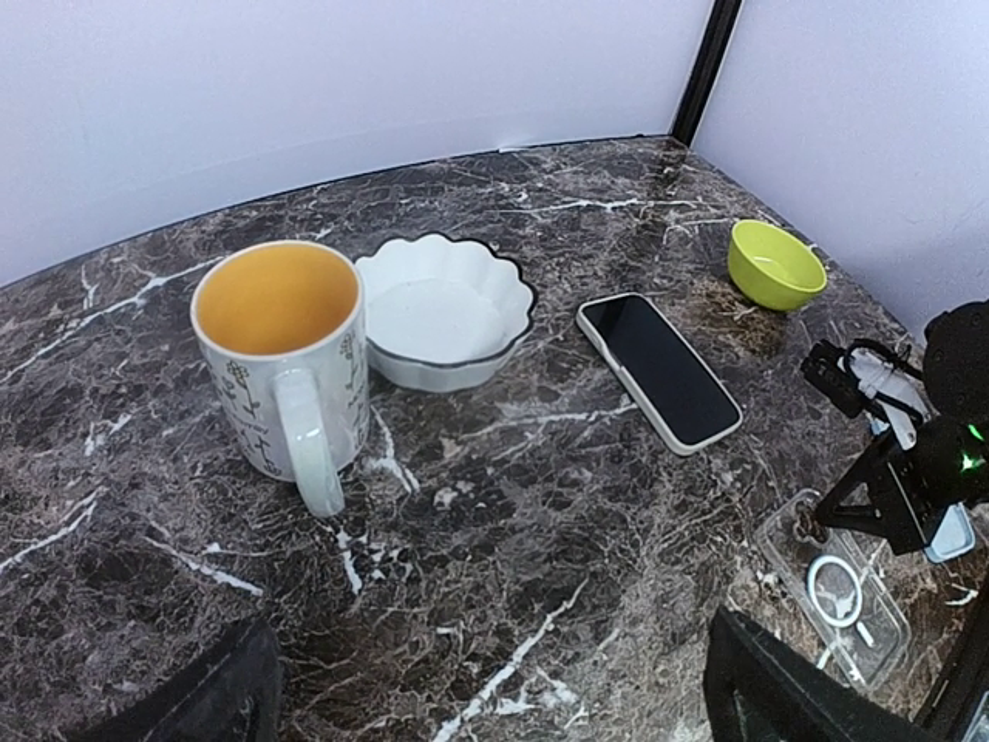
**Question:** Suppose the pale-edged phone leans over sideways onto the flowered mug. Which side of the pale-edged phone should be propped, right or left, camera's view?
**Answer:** left

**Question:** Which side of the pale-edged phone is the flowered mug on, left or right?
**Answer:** left

